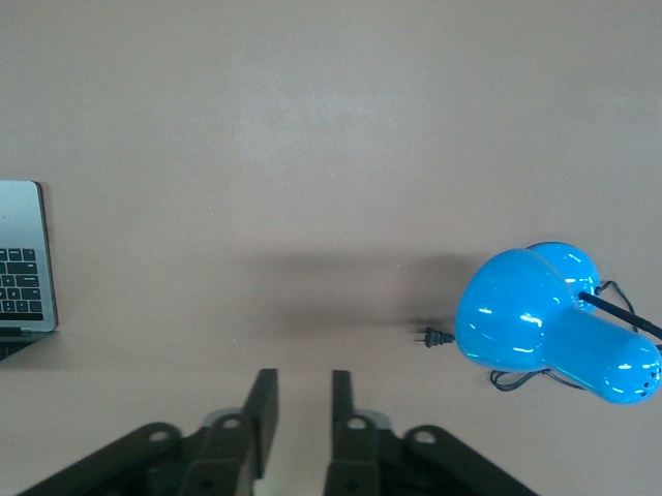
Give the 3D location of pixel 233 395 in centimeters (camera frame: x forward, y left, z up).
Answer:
(59.0, 14.8, -21.6)

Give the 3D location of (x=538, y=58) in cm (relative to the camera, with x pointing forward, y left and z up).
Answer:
(50.3, -26.0, 24.3)

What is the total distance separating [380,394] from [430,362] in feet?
0.291

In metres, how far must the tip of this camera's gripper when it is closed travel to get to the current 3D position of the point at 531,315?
0.230

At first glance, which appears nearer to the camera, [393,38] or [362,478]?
[362,478]

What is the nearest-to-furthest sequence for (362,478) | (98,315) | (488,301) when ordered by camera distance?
(362,478)
(488,301)
(98,315)

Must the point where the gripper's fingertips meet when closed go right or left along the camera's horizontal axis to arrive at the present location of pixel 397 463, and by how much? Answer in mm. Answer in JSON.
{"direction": "right", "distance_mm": 28}

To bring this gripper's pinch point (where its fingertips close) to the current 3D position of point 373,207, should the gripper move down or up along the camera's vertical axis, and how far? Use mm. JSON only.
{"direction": "up", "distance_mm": 117}

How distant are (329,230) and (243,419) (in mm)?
431

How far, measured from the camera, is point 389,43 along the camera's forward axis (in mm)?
500

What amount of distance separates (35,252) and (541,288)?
61.4cm

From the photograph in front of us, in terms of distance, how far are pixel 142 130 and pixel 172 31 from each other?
129 millimetres

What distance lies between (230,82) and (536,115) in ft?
1.304

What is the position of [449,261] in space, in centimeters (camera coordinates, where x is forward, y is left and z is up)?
(55.3, -16.0, -1.7)

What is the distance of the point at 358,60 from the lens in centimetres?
50.3

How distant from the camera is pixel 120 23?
0.495 metres

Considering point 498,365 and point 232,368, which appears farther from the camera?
point 232,368

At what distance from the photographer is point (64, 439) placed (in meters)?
0.604

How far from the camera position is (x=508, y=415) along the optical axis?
597 millimetres

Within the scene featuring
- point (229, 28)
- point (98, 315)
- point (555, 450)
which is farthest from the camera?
point (555, 450)

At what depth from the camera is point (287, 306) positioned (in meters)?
0.565

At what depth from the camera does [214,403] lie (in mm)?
593

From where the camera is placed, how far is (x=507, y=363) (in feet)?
1.105

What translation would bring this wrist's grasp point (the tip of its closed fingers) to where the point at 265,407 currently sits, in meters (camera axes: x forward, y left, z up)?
(-0.019, 0.014, 0.002)

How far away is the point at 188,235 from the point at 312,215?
172 millimetres

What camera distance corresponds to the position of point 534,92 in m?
0.511
